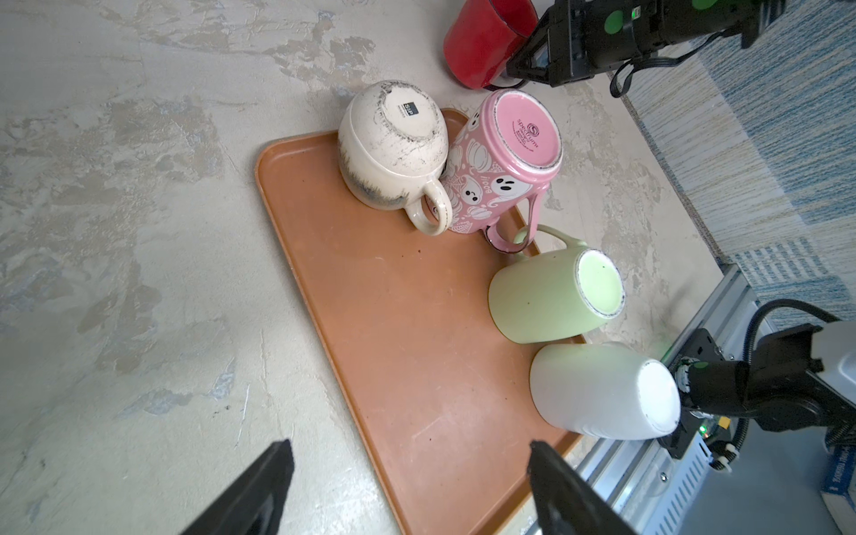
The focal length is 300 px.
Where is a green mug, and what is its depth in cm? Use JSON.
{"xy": [557, 294], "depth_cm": 25.7}
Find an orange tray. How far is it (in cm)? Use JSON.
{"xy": [432, 376], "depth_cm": 28.5}
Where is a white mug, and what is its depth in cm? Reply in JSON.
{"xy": [393, 136], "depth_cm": 23.5}
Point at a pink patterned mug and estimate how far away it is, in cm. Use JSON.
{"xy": [504, 162], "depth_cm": 23.7}
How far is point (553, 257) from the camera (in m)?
0.274
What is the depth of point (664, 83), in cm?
55.5
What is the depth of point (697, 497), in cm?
36.8
